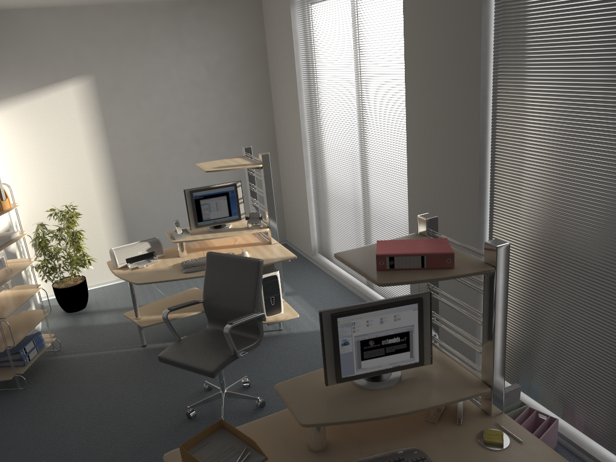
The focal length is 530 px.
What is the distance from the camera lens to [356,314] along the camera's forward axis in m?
2.33

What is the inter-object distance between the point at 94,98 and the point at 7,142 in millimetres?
969

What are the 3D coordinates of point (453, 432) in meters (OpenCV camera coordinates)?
(0.64, 0.89, 2.36)

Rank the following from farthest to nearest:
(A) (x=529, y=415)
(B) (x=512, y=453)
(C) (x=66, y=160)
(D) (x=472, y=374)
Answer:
(C) (x=66, y=160)
(A) (x=529, y=415)
(D) (x=472, y=374)
(B) (x=512, y=453)

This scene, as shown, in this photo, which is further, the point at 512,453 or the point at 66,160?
the point at 66,160

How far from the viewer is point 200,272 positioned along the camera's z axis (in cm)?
438

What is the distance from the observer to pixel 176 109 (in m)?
6.02

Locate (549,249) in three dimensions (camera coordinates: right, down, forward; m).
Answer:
(1.41, 0.11, 3.12)

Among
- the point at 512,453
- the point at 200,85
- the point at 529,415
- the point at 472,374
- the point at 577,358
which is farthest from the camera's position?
the point at 200,85

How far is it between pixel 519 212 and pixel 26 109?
4.80m

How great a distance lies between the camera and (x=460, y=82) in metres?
3.40

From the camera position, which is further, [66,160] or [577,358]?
[66,160]

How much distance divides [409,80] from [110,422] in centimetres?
326

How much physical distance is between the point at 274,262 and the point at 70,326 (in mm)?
2330

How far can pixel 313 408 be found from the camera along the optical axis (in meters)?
2.35

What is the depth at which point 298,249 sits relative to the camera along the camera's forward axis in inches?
263

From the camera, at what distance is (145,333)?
16.4 feet

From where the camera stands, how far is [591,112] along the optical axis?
268 centimetres

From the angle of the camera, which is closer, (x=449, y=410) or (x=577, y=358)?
(x=449, y=410)

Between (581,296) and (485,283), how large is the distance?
1.05 meters

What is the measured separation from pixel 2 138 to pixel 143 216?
63.8 inches

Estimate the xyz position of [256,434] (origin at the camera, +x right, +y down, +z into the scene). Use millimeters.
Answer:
(-237, 936, 2460)

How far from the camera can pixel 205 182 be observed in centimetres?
638
